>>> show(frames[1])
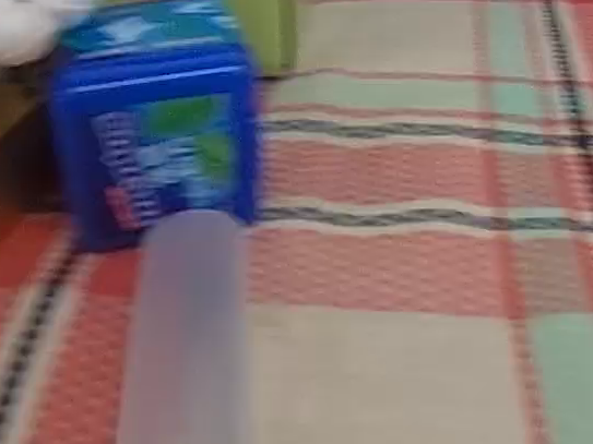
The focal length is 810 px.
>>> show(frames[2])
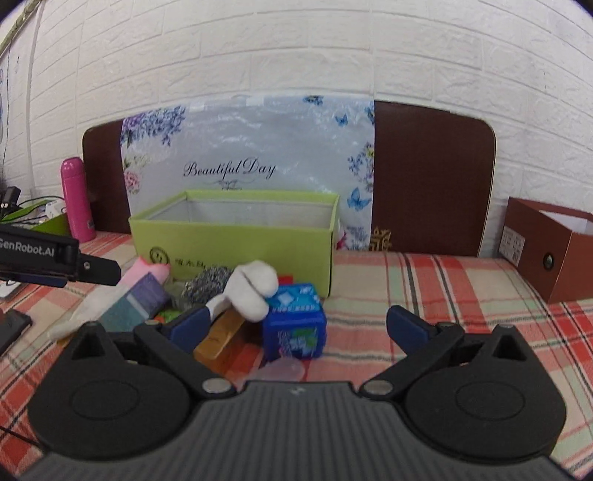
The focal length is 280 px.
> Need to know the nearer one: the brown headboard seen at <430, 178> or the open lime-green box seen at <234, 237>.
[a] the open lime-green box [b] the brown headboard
[a]
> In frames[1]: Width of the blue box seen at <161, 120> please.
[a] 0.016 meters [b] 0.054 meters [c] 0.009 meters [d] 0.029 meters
[b]
